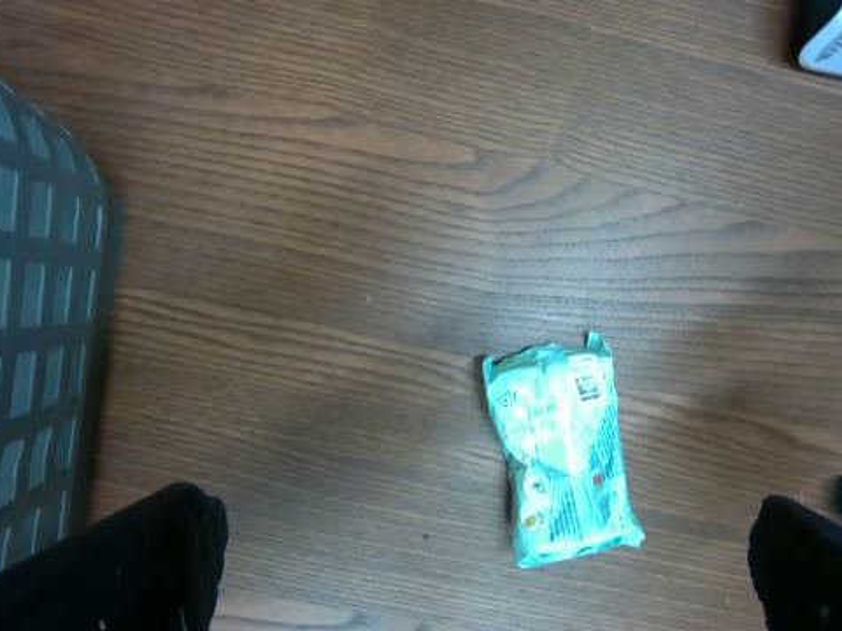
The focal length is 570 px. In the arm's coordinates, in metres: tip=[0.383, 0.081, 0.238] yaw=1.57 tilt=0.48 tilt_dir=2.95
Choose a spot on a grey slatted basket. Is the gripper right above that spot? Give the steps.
Grey slatted basket: at (16, 211)
Going straight down, the gripper lands at: (436, 379)
Offset right in the picture ≈ -0.163 m
Offset up in the picture ≈ 0.074 m
Picture right, in the arm's axes = (cos(yaw), sin(yaw)) = (cos(1.57), sin(1.57)) = (0.001, 1.000)
Picture up, in the arm's axes = (-sin(yaw), cos(yaw)) = (-1.000, 0.001)
Move = offset right × picture right + offset up × picture up = -0.163 × (0.001, 1.000) + 0.074 × (-1.000, 0.001) = (-0.074, -0.163) m
New position = tip + move = (0.383, 0.081) + (-0.074, -0.163) = (0.309, -0.082) m
Length of the move = √((-0.074)² + (-0.163)²) = 0.179 m
Lined up (within 0.02 m)? 0.179 ≥ 0.02, so no
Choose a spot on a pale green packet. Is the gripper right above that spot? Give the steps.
Pale green packet: at (551, 382)
Going straight down, the gripper lands at: (436, 379)
Offset right in the picture ≈ 0.063 m
Offset up in the picture ≈ 0.001 m
Picture right, in the arm's axes = (cos(yaw), sin(yaw)) = (cos(1.57), sin(1.57)) = (0.001, 1.000)
Picture up, in the arm's axes = (-sin(yaw), cos(yaw)) = (-1.000, 0.001)
Move = offset right × picture right + offset up × picture up = 0.063 × (0.001, 1.000) + 0.001 × (-1.000, 0.001) = (-0.001, 0.063) m
New position = tip + move = (0.383, 0.081) + (-0.001, 0.063) = (0.382, 0.144) m
Length of the move = √((-0.001)² + 0.063²) = 0.063 m
Lined up (within 0.02 m)? 0.063 ≥ 0.02, so no
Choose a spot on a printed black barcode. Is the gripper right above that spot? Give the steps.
Printed black barcode: at (581, 361)
Going straight down, the gripper lands at: (436, 379)
Offset right in the picture ≈ 0.081 m
Offset up in the picture ≈ 0.013 m
Picture right, in the arm's axes = (cos(yaw), sin(yaw)) = (cos(1.57), sin(1.57)) = (0.001, 1.000)
Picture up, in the arm's axes = (-sin(yaw), cos(yaw)) = (-1.000, 0.001)
Move = offset right × picture right + offset up × picture up = 0.081 × (0.001, 1.000) + 0.013 × (-1.000, 0.001) = (-0.013, 0.081) m
New position = tip + move = (0.383, 0.081) + (-0.013, 0.081) = (0.370, 0.162) m
Length of the move = √((-0.013)² + 0.081²) = 0.082 m
Lined up (within 0.02 m)? 0.082 ≥ 0.02, so no
